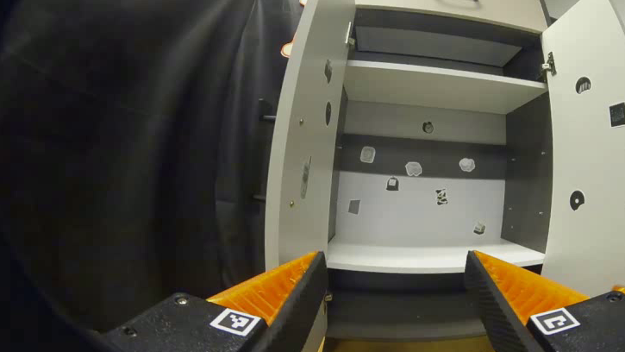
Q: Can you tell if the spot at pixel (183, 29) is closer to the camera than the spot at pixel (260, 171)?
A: yes
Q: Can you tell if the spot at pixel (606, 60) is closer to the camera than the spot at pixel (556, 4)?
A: yes
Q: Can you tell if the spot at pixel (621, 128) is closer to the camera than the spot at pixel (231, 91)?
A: yes
